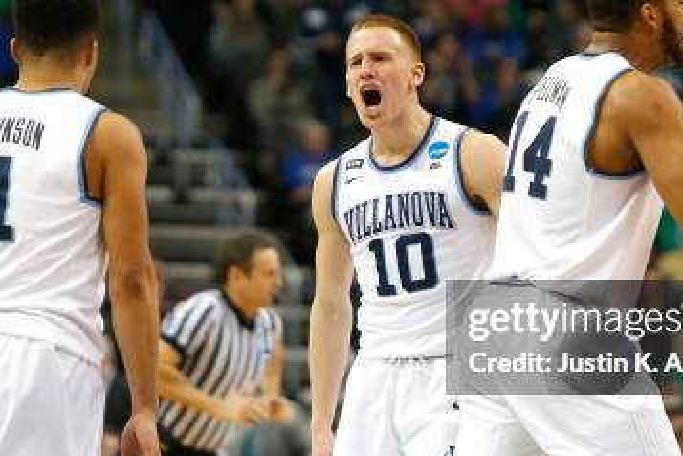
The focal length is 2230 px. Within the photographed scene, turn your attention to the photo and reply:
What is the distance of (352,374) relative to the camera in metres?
8.90

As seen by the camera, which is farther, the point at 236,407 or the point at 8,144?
the point at 236,407

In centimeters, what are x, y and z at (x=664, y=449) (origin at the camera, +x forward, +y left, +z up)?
(732, -106, -73)

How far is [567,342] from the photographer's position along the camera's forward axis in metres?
7.45

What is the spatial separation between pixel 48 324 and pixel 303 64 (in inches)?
522

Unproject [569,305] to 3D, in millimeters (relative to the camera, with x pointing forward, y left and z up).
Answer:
(7515, -768, -261)

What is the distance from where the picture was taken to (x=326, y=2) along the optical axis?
2107cm

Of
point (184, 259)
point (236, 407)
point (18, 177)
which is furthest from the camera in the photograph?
point (184, 259)

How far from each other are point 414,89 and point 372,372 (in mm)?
1205

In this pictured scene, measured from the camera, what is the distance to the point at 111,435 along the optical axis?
1344cm

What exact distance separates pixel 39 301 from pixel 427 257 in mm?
1983

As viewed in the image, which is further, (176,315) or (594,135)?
(176,315)

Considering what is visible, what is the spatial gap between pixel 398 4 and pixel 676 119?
1456 cm

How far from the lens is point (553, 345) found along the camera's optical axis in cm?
746

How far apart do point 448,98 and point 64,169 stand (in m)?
12.7

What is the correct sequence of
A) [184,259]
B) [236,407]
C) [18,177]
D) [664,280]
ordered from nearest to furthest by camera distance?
[18,177] → [236,407] → [664,280] → [184,259]

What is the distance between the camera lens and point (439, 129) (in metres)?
9.00

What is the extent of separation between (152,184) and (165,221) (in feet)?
1.92

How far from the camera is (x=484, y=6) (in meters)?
21.4

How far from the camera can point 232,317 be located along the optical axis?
11.4m

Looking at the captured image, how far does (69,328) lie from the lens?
7.34 metres

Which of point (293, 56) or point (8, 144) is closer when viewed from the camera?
point (8, 144)

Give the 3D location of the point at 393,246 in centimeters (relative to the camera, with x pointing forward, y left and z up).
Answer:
(882, -20, -7)
